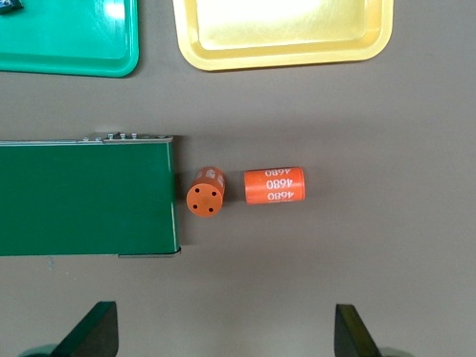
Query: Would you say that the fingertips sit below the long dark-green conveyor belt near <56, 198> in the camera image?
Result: Yes.
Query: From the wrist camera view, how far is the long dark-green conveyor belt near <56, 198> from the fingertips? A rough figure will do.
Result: Around 0.39 m.
